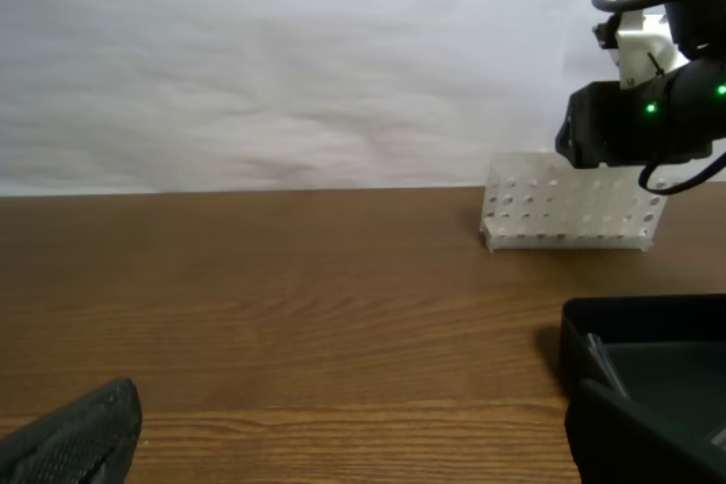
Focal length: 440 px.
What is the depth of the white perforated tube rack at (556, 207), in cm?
45.2
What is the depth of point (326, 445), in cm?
28.1
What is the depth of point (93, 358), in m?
0.35
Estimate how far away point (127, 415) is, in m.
0.09
